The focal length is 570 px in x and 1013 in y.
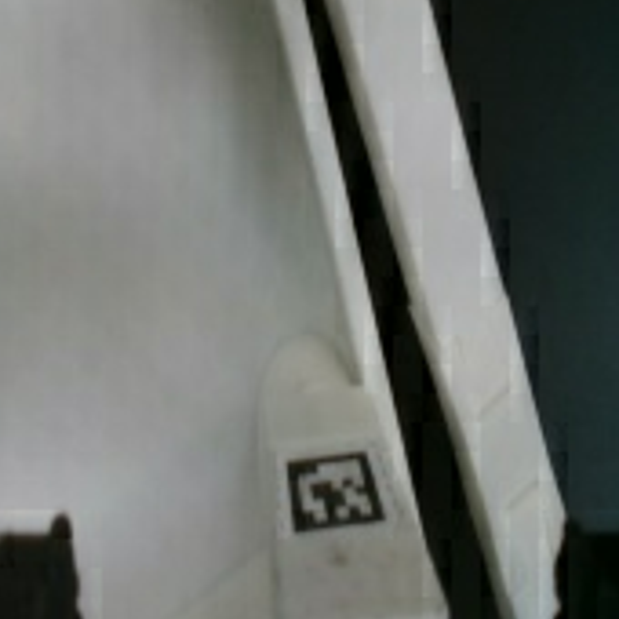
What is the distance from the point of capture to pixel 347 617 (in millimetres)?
106

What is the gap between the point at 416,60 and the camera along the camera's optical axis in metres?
0.15

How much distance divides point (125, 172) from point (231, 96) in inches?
1.36

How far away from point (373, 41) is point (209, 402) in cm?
8.3

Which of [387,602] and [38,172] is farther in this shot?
[38,172]

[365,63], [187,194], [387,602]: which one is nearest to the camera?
[387,602]

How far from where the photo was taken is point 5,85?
0.16 meters

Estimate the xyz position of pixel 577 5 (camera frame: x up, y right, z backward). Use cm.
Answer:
(5.4, 8.4, -18.4)

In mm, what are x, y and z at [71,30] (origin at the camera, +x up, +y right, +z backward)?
(45, -69, -163)

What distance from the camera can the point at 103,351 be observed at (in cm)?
17.9

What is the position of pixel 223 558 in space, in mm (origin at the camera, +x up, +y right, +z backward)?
(-48, -29, -196)

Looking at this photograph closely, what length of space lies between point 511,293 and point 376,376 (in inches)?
2.21

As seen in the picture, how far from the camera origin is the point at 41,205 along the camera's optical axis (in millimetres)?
170

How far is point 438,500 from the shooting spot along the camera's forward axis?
20.6 centimetres

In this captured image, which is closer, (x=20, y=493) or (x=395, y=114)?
(x=395, y=114)

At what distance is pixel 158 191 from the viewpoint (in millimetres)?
173

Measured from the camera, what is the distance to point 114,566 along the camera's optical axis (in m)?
0.19

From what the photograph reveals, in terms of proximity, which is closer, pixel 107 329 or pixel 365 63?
pixel 365 63

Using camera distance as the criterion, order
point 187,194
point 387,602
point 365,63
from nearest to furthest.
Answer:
point 387,602, point 365,63, point 187,194

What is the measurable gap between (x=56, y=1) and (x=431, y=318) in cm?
11.8

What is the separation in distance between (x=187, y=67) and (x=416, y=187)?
0.07 m

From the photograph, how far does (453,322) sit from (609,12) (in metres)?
0.08

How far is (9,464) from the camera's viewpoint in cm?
18.1
